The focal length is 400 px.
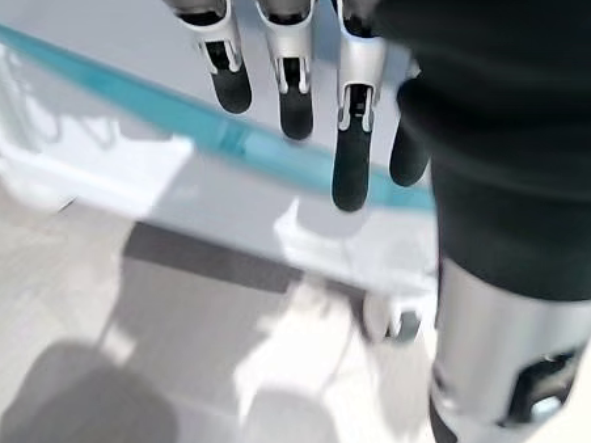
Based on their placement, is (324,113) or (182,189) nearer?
(324,113)

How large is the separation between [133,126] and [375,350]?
0.52 m

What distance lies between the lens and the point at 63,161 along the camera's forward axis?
0.42 m

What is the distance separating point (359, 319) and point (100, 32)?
56.3 centimetres

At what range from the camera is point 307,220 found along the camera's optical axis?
419 millimetres

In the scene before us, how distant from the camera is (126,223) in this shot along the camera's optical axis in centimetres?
62.2

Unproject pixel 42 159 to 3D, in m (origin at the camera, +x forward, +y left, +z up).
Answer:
(0.428, 0.258, 0.064)

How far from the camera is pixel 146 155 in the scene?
0.38 metres

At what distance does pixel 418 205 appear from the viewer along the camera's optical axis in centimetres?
35.8

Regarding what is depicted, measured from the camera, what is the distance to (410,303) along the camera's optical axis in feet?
1.82

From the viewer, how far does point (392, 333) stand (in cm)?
59.8

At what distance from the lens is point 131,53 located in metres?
0.28

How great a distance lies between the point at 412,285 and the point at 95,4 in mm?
427

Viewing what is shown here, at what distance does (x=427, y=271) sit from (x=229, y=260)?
317 mm

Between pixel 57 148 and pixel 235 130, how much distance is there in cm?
20.1

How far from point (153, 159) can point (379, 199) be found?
0.696 feet

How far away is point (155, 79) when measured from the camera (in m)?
0.29

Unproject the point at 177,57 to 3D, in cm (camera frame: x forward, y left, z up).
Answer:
(27.1, 7.8, 10.9)

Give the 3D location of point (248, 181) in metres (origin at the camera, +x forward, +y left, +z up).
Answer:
(0.380, 0.044, 0.039)
